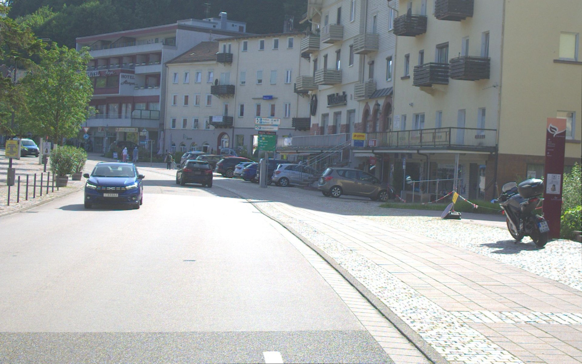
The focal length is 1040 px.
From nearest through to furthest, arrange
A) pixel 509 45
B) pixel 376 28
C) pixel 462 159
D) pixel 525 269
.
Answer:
pixel 525 269
pixel 509 45
pixel 462 159
pixel 376 28

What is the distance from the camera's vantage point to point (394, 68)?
68.5 meters

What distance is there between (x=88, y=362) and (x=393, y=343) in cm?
269

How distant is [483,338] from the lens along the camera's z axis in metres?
9.47

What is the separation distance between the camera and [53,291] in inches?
495

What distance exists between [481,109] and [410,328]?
43397 mm

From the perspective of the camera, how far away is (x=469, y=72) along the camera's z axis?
50685 mm

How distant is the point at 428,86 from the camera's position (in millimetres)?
57786

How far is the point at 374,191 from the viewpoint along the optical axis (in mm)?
54661

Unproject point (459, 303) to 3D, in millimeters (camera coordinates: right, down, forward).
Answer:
(1970, 1431, 12002)

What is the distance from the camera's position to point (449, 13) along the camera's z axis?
176ft

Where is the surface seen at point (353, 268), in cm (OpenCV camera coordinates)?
(97, 135, 1566)

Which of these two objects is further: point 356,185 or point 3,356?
point 356,185

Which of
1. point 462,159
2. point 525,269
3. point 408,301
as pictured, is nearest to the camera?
point 408,301

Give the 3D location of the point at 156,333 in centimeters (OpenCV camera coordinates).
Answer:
(-120, 140, 945)

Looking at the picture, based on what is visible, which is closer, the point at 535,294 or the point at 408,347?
the point at 408,347

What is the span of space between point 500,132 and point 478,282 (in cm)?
3634

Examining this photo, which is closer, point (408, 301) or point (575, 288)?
point (408, 301)

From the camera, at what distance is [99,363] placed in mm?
8081

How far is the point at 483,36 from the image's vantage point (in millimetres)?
52542

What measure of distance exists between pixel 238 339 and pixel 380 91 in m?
61.7

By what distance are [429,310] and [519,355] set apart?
269 cm

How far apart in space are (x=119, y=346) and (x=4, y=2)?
35.9 m
